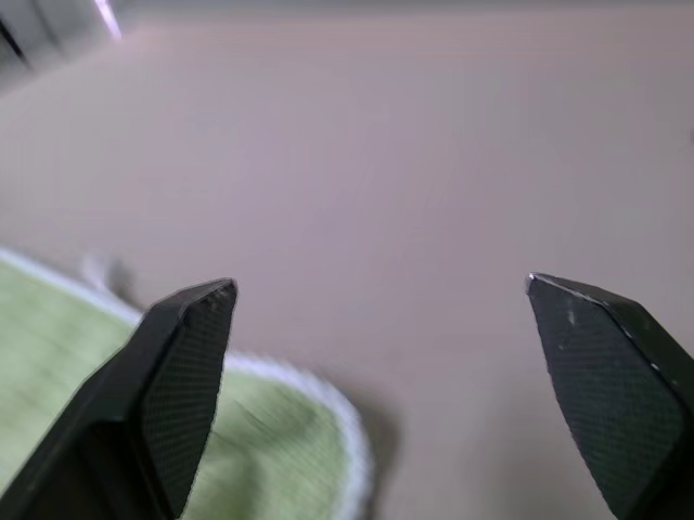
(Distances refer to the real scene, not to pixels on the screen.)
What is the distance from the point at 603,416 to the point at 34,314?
0.959 feet

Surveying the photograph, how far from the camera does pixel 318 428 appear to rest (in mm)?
166

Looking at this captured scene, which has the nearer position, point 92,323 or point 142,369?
point 142,369

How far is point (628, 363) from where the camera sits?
67 millimetres

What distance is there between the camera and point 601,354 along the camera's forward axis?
74 mm

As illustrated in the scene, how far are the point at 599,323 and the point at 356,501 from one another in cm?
10.9

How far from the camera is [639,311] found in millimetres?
73

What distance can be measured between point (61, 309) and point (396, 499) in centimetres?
22.3

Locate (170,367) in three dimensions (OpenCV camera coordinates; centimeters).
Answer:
(-2.6, 1.6, 6.5)

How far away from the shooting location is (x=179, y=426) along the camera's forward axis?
6.8 cm

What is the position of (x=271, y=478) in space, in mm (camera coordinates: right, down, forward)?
(-26, 80, 156)

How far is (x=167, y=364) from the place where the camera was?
6.4 centimetres

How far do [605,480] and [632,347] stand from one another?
0.082 ft

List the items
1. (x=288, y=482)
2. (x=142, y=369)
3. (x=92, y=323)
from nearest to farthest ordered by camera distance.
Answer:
(x=142, y=369) < (x=288, y=482) < (x=92, y=323)

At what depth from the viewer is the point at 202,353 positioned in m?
0.079

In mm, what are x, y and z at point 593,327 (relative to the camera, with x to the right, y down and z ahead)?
(45, 12, 76)

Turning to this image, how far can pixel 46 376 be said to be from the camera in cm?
21.8

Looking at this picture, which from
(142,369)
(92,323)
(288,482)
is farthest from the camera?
(92,323)

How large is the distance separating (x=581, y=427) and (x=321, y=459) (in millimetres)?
103

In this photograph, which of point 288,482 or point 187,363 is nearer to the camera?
point 187,363

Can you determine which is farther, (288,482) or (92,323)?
(92,323)

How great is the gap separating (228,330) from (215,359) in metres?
0.011

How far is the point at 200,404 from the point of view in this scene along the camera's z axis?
7.7 centimetres
